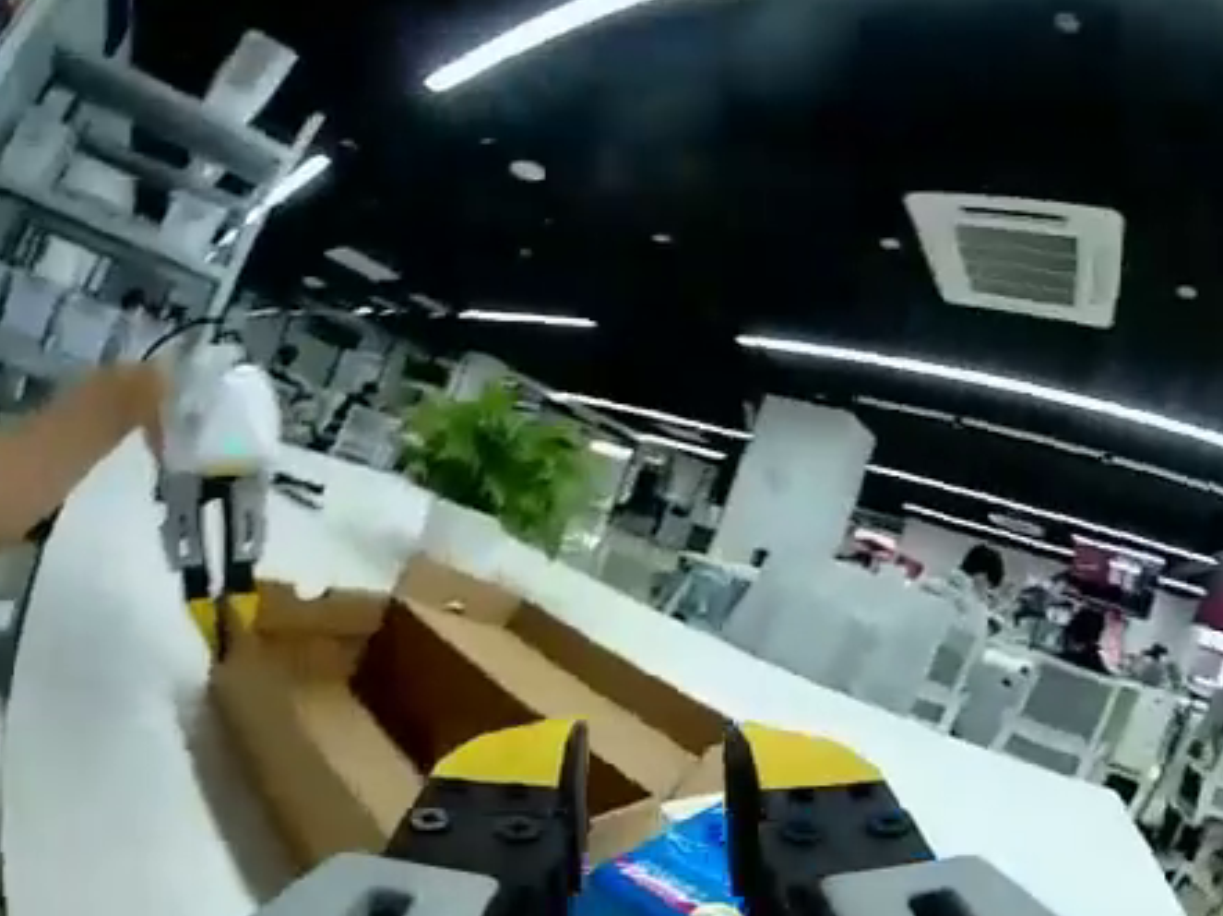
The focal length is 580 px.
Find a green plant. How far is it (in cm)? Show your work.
Position in the image: (513, 466)
Edge pixels: (470, 508), (522, 414)
Apparent span = sqrt((522 - 470)**2 + (508 - 414)**2) = 107 px
Physical span ~ 17.5 cm
Depth = focal length * physical span / apparent span = 580 * 17.5 / 107 = 94.9 cm
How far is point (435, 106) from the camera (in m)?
2.787
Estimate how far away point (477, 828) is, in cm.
7.1
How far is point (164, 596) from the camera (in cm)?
40.1
